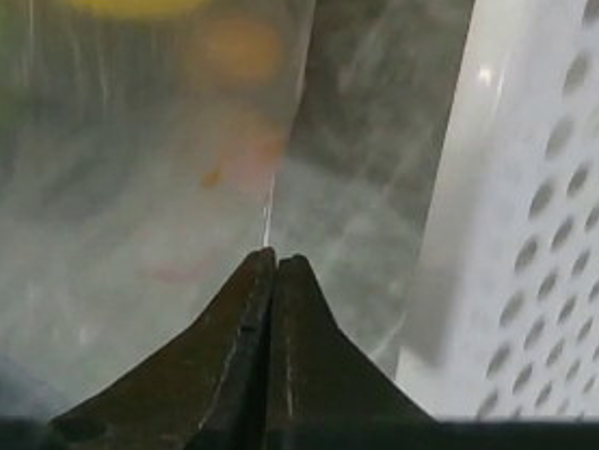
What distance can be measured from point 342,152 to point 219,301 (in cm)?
14.3

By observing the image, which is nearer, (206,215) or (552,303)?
(552,303)

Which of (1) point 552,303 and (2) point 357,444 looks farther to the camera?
(1) point 552,303

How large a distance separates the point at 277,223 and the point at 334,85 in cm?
5.5

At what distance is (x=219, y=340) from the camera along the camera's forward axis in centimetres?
10.2

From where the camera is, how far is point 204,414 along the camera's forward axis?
0.266 ft

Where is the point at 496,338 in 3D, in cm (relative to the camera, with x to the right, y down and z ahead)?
(3.6, 2.1, 15.8)

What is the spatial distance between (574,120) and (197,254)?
0.549 ft

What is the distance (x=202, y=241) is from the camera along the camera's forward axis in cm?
28.2

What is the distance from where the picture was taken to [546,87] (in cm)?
12.9

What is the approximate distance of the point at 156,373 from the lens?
0.09m

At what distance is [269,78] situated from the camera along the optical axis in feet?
0.81

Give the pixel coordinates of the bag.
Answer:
[96, 152]

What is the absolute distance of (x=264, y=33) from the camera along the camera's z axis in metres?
0.23

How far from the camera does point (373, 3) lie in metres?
0.23

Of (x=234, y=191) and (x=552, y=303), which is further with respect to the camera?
(x=234, y=191)

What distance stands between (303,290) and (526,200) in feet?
0.14

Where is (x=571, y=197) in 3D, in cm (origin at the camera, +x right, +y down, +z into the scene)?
(5.0, -0.5, 15.5)
